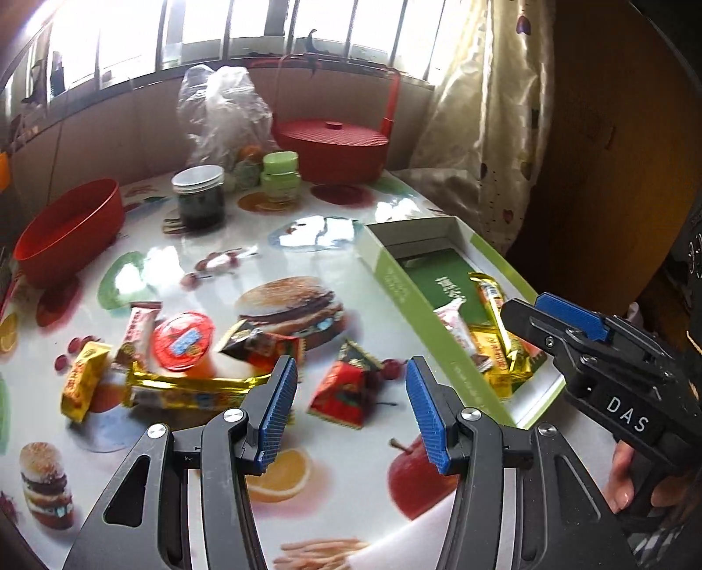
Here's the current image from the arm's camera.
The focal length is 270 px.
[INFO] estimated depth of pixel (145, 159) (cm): 38.1
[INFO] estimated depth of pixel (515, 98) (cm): 45.7
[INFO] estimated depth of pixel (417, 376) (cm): 10.2
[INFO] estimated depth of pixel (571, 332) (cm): 9.7
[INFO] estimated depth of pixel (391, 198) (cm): 42.2
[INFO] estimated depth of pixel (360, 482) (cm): 14.6
